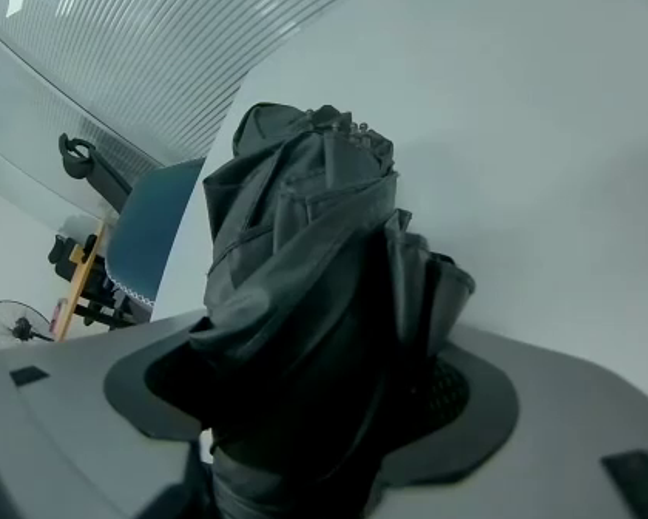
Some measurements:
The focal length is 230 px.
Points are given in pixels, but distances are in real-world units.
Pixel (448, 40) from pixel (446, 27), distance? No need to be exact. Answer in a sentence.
In the real scene, pixel (448, 40) and pixel (446, 27) are separated by 3 cm, point to point.
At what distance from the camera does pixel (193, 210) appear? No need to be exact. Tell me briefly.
The distance between the lens and pixel (193, 210) is 30 cm.
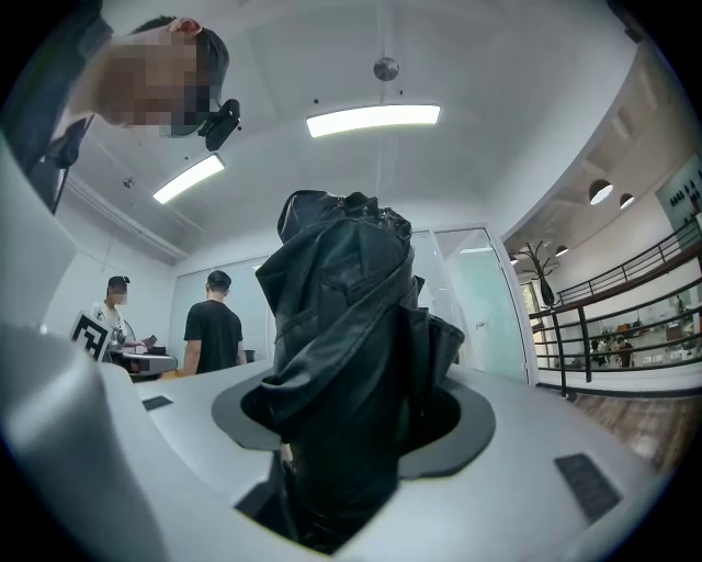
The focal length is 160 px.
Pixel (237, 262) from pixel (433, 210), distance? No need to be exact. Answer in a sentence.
In the real scene, pixel (237, 262) and pixel (433, 210) are separated by 264 cm, point to point.
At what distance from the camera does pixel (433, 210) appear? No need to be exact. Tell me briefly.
The distance between the lens and pixel (433, 210) is 187 cm.
